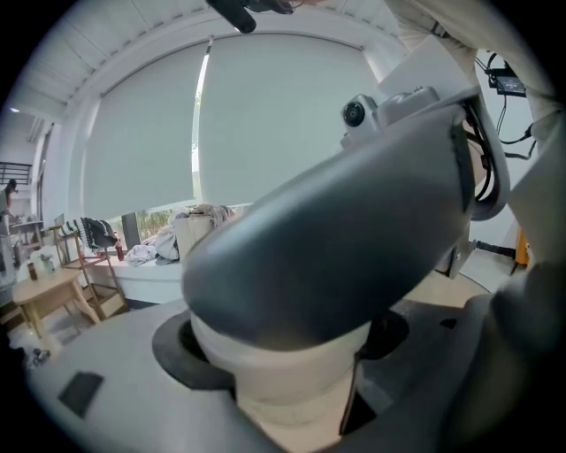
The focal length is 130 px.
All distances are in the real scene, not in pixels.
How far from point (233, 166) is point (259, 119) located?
40.2 cm

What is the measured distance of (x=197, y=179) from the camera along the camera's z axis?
2.638 ft

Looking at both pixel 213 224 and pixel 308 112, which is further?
pixel 308 112

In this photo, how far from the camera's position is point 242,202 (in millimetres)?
871

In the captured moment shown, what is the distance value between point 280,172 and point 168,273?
0.985 meters

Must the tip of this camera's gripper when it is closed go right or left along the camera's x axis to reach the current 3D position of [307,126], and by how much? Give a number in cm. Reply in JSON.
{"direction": "right", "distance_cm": 15.8}

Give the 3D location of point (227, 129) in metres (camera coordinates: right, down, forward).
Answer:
(-0.407, -0.681, 0.788)

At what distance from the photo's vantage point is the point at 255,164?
849 millimetres

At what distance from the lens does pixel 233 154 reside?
820 millimetres

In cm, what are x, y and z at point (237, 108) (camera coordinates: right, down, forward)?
(-35.3, -86.9, 77.3)

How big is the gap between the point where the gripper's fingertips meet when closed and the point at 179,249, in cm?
81.4

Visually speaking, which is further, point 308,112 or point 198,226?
point 308,112

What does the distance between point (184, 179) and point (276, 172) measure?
0.654m

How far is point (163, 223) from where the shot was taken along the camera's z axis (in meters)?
0.969

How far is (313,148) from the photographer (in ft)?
2.900

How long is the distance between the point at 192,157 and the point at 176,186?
0.231 m

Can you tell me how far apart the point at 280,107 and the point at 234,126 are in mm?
374

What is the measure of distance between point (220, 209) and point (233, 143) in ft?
1.534

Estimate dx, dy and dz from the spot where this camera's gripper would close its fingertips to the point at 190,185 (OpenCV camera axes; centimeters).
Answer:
(-66.1, -33.1, 68.4)

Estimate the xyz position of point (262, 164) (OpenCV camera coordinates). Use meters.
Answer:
(-0.155, -0.417, 0.855)

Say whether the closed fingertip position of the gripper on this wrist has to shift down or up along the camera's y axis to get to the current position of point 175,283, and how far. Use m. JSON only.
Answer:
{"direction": "down", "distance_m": 0.314}

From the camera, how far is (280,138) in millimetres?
848

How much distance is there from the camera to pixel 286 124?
33.03 inches

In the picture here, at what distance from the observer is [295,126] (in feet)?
2.785

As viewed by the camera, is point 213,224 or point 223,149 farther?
point 223,149
